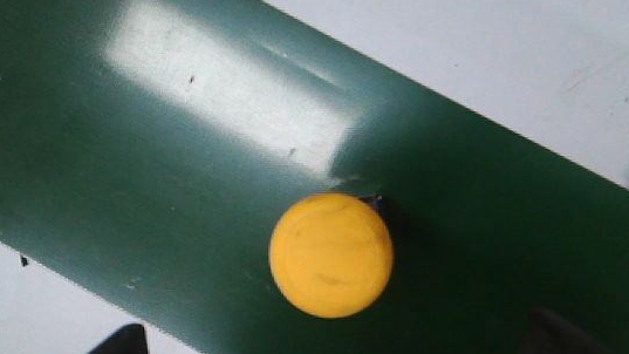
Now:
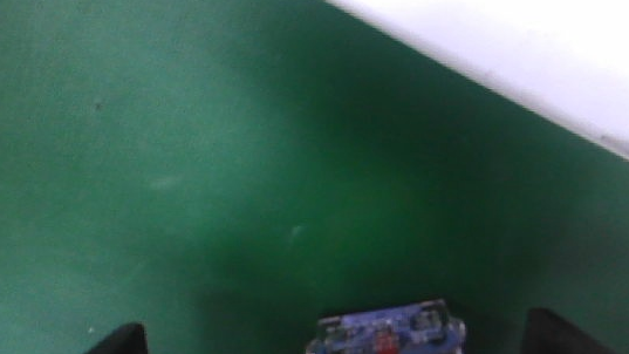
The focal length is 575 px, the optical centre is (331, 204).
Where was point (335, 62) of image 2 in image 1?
[424, 110]
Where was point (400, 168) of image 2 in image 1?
[458, 168]
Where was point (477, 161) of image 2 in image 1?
[502, 165]
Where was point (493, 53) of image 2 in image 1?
[514, 127]
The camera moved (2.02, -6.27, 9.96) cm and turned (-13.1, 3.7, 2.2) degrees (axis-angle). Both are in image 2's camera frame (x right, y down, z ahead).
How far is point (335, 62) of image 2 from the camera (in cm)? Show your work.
In image 1: (424, 110)
Lens distortion: small
Corrected for the turn = (424, 110) rotated by (13.1, -3.7, -2.2) degrees = (385, -34)
Disparity in y = -34 - 62 = -96 px
Pixels from centre = -34 - 204 = -238 px
Depth = (focal length · move down - pixels from centre · move ahead) / disparity = (575 · (-6.27) - (-238) · 9.96) / (-96) = (-3605.25 - (-2370.48)) / (-96) = -1234.77 / (-96) = 12.9 cm
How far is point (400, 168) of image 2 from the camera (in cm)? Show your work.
In image 1: (458, 168)
Lens distortion: small
Corrected for the turn = (458, 168) rotated by (13.1, -3.7, -2.2) degrees = (420, 29)
Disparity in y = 29 - 168 = -139 px
Pixels from centre = 29 - 204 = -175 px
Depth = (focal length · move down - pixels from centre · move ahead) / disparity = (575 · (-6.27) - (-175) · 9.96) / (-139) = (-3605.25 - (-1743)) / (-139) = -1862.25 / (-139) = 13.4 cm
